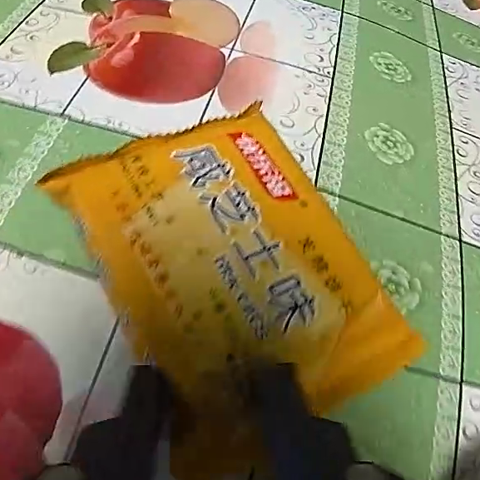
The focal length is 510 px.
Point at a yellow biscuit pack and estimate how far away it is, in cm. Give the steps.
Location: (229, 259)
Edges: (124, 330), (342, 226)
Span in the image = sqrt((342 - 124)**2 + (330 - 226)**2) = 242 px
Actual span ~ 7.1 cm
Depth = focal length * actual span / span in the image = 510 * 7.1 / 242 = 15.0 cm
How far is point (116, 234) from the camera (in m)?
0.146
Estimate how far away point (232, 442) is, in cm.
12.4
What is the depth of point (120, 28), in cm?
21.1
